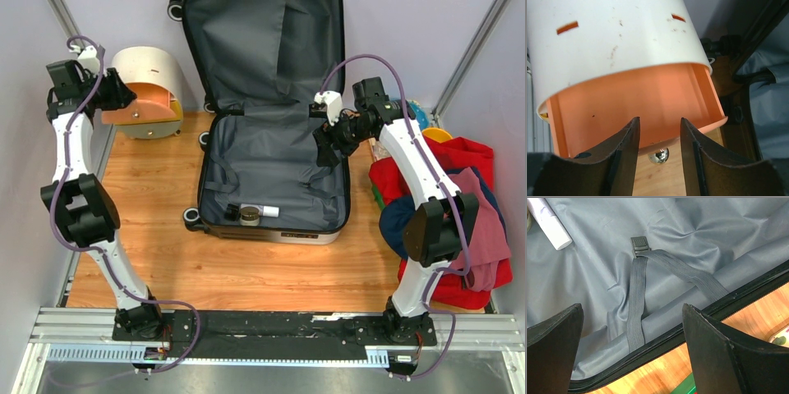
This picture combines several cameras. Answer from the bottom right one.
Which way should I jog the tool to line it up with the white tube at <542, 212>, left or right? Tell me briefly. The white tube at <542, 212>? left.
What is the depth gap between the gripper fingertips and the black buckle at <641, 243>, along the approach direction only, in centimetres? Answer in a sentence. That'd be 16.3 cm.
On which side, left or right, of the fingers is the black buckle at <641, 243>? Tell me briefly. Right!
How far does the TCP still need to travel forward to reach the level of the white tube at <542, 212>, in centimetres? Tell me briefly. About 19.8 cm.
